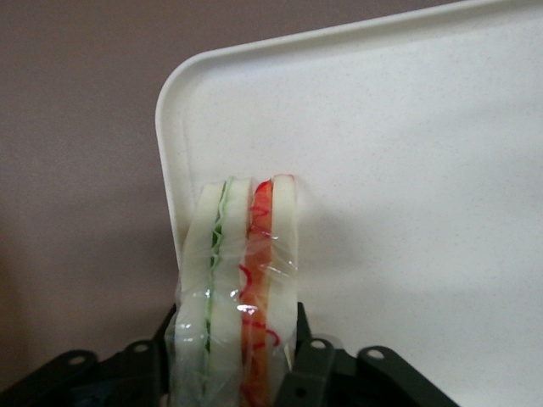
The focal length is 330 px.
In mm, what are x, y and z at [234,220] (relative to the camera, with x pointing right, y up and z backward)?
(-18, -5, -147)

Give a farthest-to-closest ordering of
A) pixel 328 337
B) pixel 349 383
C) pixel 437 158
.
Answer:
pixel 328 337
pixel 437 158
pixel 349 383

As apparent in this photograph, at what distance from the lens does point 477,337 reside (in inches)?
6.82

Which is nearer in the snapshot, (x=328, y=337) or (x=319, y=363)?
(x=319, y=363)

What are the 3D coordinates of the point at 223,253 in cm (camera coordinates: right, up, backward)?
(-2.1, -1.9, -13.7)

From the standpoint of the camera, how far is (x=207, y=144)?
18.3 cm

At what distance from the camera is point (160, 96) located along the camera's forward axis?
17.6 cm

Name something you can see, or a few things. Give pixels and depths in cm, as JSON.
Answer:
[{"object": "sandwich", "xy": [243, 288], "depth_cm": 12.8}]

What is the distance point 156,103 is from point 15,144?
9.9cm

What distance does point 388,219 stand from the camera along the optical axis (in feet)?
0.566

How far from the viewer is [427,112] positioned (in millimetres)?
163

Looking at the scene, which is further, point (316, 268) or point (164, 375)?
point (316, 268)

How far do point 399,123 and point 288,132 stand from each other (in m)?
0.056

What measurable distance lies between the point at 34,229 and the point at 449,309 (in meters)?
0.254

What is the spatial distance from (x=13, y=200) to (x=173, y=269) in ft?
0.380

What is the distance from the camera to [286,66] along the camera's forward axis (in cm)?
17.1

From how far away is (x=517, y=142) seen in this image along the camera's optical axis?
0.519 ft

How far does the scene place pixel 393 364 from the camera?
10.3 cm
